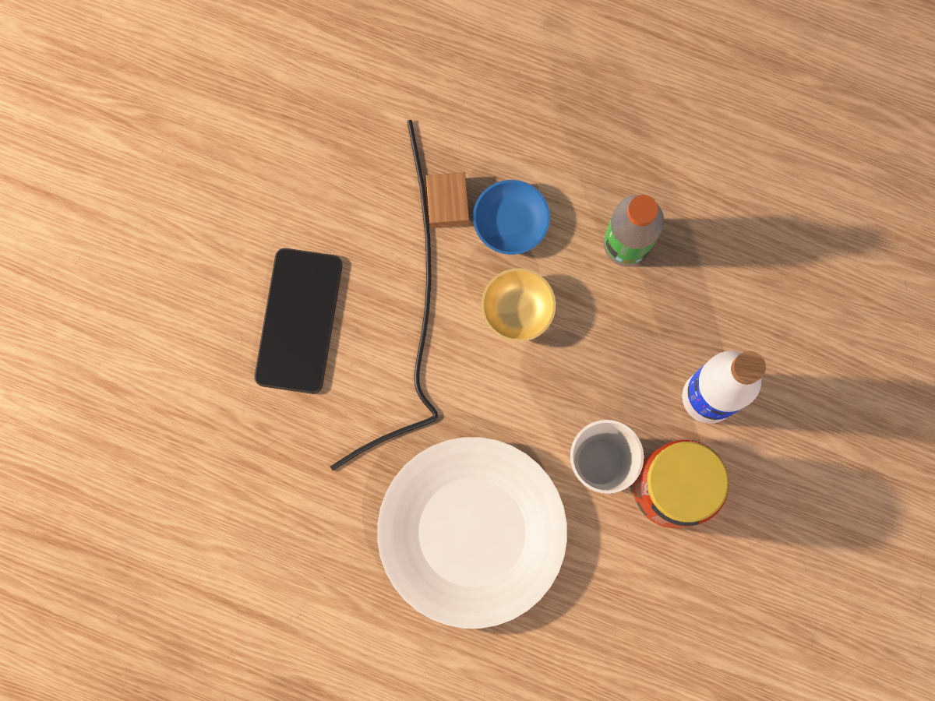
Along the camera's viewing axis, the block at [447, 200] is one hundred fifty-three centimetres out.
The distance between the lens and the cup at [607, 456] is one hundred fifty centimetres.
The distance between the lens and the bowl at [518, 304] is one hundred fifty-three centimetres.
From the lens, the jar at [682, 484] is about one hundred thirty-nine centimetres away.
